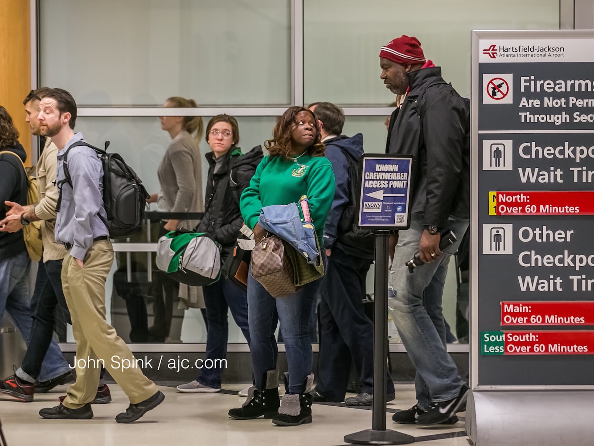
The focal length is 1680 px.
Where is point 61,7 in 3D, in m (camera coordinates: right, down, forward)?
(-2.03, -1.85, 14.46)

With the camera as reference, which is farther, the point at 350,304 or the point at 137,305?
the point at 137,305

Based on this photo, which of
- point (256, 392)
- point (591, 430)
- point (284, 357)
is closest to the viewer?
point (591, 430)

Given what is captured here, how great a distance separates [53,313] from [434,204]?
3.63 m

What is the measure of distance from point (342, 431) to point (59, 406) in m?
1.99

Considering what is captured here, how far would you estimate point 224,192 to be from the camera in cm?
1221

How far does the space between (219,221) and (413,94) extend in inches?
112

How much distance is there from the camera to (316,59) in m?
14.1

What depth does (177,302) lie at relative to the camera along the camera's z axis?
14.2 metres

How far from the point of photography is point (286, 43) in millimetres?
14141

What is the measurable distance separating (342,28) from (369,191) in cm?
582

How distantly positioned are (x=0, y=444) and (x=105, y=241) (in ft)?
12.5

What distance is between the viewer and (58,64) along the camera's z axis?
14.4 m

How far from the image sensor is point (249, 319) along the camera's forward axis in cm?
1017

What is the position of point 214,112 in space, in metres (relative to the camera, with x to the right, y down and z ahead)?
(-0.69, -0.92, 14.01)

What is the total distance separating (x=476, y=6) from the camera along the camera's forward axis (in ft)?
46.5

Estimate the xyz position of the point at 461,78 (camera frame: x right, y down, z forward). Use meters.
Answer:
(1.38, -1.21, 14.03)

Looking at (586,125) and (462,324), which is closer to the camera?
(586,125)

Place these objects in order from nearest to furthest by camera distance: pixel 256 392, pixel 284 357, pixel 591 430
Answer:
pixel 591 430 → pixel 256 392 → pixel 284 357

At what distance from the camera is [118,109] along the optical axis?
1414 cm

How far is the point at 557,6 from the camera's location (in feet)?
45.8

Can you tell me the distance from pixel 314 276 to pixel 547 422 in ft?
6.05

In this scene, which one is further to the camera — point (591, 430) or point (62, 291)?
point (62, 291)
